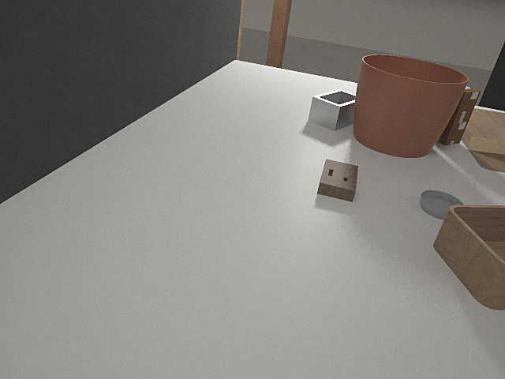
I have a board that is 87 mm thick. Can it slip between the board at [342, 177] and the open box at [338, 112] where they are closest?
yep
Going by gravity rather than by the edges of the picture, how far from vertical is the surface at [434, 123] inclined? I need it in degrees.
8°
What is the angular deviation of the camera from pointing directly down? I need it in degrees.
59°
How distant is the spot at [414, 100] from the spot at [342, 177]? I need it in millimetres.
204 mm
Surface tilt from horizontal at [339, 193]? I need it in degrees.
90°
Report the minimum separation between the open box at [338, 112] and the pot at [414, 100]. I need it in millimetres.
9 mm
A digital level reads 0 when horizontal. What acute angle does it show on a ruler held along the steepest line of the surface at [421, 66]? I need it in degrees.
89°
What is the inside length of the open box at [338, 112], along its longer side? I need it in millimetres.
91 mm
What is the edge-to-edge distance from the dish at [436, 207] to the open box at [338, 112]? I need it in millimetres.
264 mm
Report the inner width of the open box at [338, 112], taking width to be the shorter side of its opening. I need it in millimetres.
53 mm
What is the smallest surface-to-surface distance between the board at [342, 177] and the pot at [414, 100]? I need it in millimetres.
123 mm
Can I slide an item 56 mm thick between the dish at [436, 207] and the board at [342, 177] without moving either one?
yep
